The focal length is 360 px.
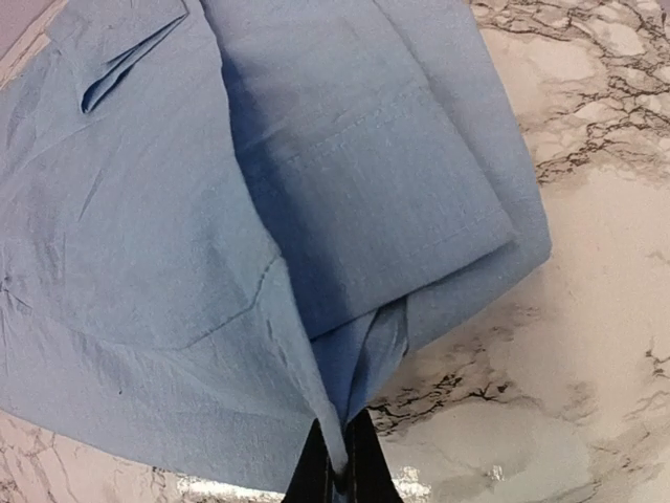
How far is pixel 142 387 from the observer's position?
0.509ft

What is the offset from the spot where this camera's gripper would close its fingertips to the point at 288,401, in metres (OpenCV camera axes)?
(-0.015, 0.005, 0.033)

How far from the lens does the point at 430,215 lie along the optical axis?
126 millimetres

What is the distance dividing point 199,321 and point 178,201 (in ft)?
0.19

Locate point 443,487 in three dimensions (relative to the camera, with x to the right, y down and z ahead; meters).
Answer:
(0.046, 0.094, 0.116)

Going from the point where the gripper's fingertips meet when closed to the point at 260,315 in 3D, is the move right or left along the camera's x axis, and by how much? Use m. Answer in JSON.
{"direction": "left", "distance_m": 0.026}

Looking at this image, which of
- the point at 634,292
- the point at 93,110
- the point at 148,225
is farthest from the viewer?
the point at 93,110

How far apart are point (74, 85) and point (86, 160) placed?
0.303 ft

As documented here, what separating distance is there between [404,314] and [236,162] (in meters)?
0.10

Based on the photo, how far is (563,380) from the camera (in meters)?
0.11

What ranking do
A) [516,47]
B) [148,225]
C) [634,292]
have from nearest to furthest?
[634,292], [516,47], [148,225]

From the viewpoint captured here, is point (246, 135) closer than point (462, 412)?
No

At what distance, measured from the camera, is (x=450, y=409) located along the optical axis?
0.398ft

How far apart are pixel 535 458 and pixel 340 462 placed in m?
0.09

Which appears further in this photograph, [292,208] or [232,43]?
[232,43]

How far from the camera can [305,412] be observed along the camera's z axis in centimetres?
12.4

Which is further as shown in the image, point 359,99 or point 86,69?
point 86,69

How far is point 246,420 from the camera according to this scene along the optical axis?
137 millimetres

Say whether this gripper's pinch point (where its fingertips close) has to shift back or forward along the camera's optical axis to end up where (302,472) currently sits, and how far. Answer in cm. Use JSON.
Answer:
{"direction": "back", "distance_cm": 2.8}

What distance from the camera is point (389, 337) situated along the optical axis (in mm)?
124

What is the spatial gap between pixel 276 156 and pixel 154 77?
114 millimetres

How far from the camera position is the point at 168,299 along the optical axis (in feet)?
0.50

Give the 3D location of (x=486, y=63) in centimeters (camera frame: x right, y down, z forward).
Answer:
(6.9, -8.0, 13.1)

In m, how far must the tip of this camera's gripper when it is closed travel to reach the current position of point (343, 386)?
0.02

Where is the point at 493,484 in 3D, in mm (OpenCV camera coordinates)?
(66, 93, 111)

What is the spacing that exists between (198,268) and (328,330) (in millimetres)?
64

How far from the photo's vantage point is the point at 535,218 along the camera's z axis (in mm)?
118
